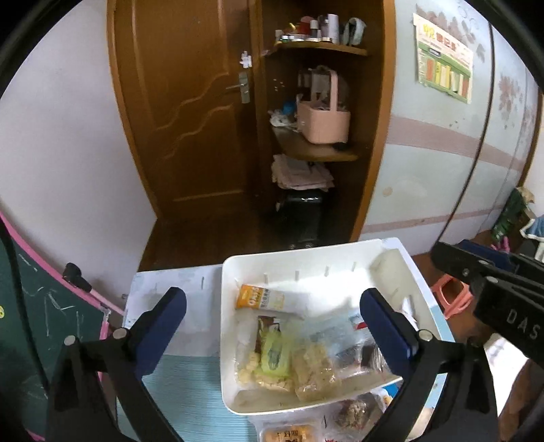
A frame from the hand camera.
### I'd like the distance from the camera to the orange packet at (260, 298). In millimetres, please. A rough figure will do.
352 millimetres

### Am I right that the green packet at (274, 354) is closer to the camera than point (327, 201), or not?
yes

### Would the white bin at (231, 272) be farther from the viewpoint than point (355, 359)?
yes

### Distance of point (325, 329) from the lens, in millimetres? A rough figure will do.
285 millimetres

### Which of point (249, 182) or point (329, 382) is the shorter distance from the camera?
point (329, 382)

